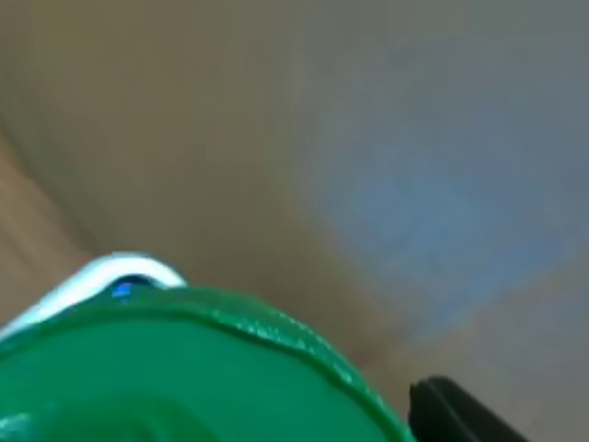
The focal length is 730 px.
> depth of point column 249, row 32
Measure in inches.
About 11.2 inches
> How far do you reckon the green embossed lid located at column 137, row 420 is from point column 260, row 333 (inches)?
About 0.6 inches
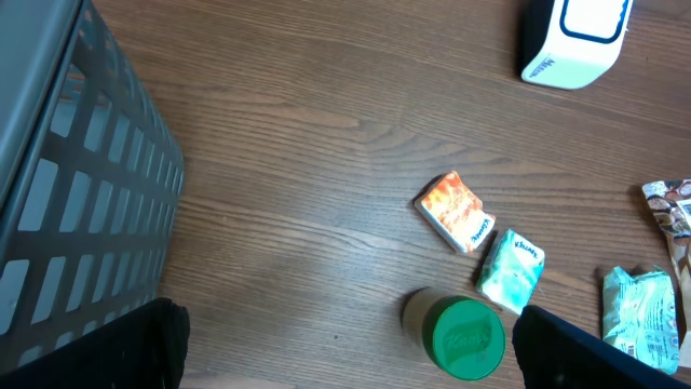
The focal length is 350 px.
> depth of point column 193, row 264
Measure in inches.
About 13.8 inches
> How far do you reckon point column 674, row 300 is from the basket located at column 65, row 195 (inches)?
About 21.5 inches
